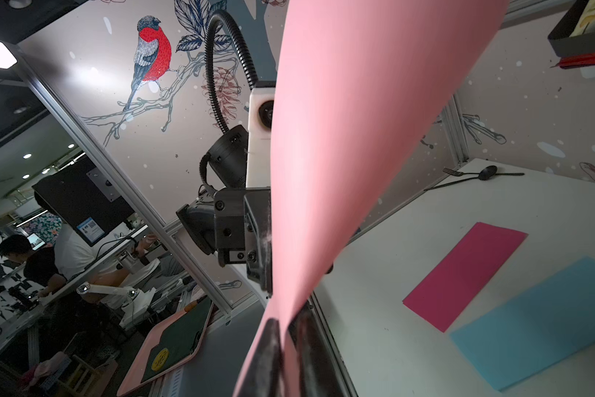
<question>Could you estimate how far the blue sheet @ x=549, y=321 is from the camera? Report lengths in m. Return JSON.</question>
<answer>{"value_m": 0.426}</answer>
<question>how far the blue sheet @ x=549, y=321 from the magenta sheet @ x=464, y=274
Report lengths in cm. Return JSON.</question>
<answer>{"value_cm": 15.0}</answer>
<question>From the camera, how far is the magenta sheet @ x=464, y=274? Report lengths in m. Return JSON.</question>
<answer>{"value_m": 0.566}</answer>
